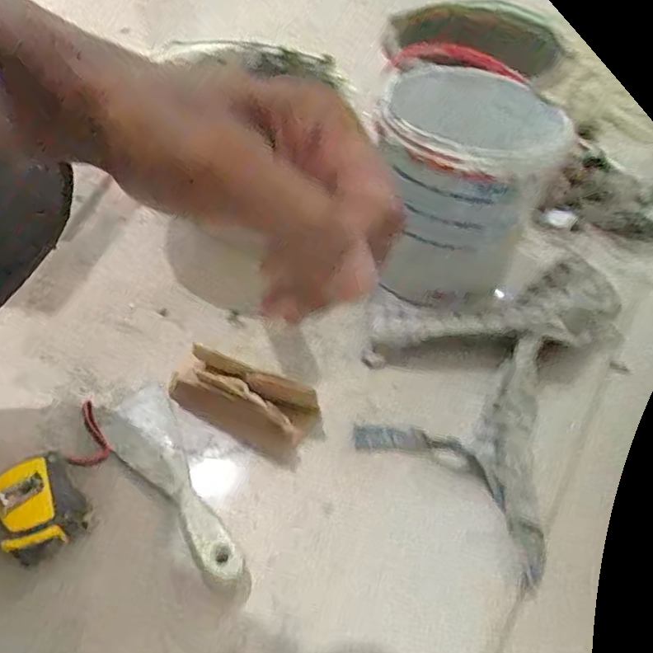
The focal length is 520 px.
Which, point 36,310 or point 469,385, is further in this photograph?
point 36,310

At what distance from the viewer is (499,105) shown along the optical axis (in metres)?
0.633

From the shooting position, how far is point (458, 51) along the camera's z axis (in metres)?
0.654

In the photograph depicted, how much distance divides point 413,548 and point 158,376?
0.290m

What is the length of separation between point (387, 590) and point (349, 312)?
10.87 inches

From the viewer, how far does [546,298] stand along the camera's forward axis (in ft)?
1.761

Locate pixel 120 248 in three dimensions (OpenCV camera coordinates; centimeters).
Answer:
(-25.2, -9.5, 63.4)

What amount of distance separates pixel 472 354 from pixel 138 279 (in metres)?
0.385

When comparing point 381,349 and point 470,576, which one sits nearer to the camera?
point 470,576

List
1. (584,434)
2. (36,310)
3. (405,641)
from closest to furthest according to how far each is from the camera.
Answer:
(405,641)
(584,434)
(36,310)

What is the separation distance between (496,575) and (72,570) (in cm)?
33.0

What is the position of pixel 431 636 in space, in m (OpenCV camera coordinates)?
(0.077, 0.228, 0.380)

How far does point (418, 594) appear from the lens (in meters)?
0.399

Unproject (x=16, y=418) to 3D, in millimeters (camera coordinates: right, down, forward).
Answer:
(-290, 86, 486)

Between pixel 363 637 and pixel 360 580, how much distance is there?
0.040 meters

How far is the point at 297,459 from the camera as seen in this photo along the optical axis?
46.3 centimetres

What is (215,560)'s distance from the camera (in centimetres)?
38.9

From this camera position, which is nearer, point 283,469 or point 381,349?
point 283,469

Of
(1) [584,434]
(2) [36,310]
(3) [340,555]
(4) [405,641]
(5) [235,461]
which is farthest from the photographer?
(2) [36,310]

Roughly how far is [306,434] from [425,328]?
0.558ft

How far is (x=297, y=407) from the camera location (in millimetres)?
487

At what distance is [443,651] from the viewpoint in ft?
1.225

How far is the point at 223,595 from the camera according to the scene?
39.3 centimetres
